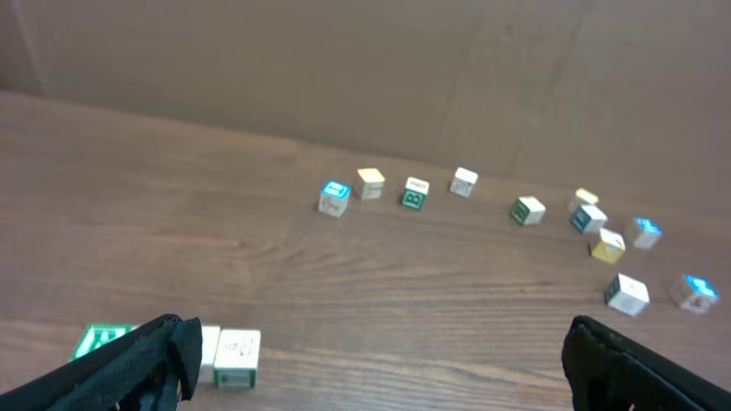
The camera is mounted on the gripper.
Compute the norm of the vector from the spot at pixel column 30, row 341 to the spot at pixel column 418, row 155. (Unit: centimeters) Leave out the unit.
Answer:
53.3
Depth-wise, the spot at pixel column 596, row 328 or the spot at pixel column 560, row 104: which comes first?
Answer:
spot at pixel column 596, row 328
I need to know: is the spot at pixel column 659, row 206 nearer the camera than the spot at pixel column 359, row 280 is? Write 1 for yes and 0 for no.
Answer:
0
